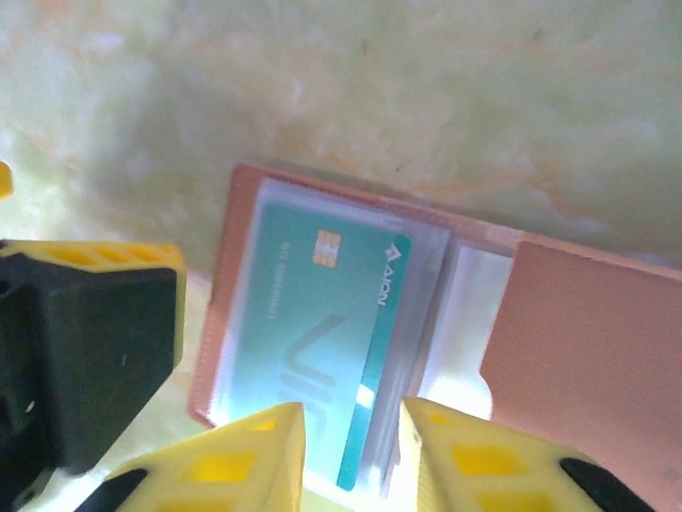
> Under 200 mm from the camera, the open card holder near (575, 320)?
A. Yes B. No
A
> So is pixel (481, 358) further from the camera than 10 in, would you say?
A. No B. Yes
A
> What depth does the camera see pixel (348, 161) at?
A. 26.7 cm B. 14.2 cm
B
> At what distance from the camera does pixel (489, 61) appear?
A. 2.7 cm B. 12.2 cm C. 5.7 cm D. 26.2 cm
B
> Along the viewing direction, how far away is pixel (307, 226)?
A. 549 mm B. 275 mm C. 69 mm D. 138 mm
D
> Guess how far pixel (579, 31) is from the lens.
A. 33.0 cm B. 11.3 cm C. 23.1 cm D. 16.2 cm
B
